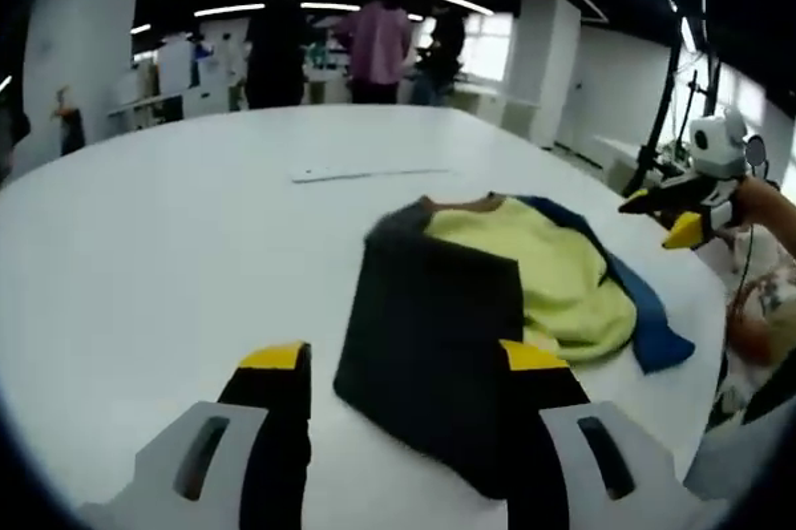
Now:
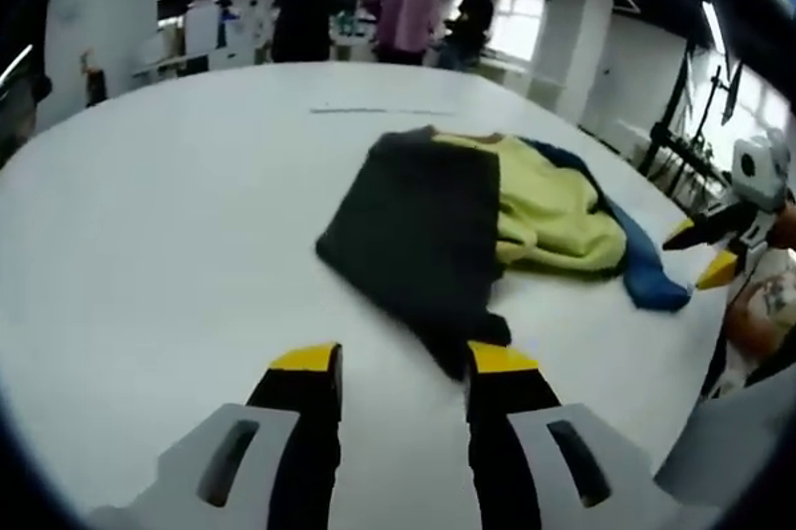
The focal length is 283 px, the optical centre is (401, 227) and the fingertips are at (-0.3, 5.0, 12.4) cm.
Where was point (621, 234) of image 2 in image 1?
[631, 308]
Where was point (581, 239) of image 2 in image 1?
[595, 326]
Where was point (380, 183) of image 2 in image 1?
[385, 293]
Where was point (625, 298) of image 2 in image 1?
[634, 366]
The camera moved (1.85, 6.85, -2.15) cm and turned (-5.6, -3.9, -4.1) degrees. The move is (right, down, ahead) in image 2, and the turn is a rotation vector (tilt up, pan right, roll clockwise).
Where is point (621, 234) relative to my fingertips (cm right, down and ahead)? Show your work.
In image 1: (631, 308)
Lens distortion: too large to triangulate
Depth by eye ≈ 21.2 cm
Right of the camera ≈ 21.2 cm
Down from the camera ≈ 0.7 cm
Offset = (right, down, depth) - fingertips = (21.2, 0.7, 21.2) - (-0.3, 5.0, 12.4) = (21.5, -4.3, 8.8) cm
Between the fingers? no
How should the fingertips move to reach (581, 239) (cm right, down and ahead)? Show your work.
In image 1: (595, 326)
Lens distortion: too large to triangulate
Depth by eye ≈ 20.6 cm
Right of the camera ≈ 15.4 cm
Down from the camera ≈ 1.1 cm
Offset = (right, down, depth) - fingertips = (15.4, 1.1, 20.6) - (-0.3, 5.0, 12.4) = (15.7, -3.9, 8.2) cm
Between the fingers? no
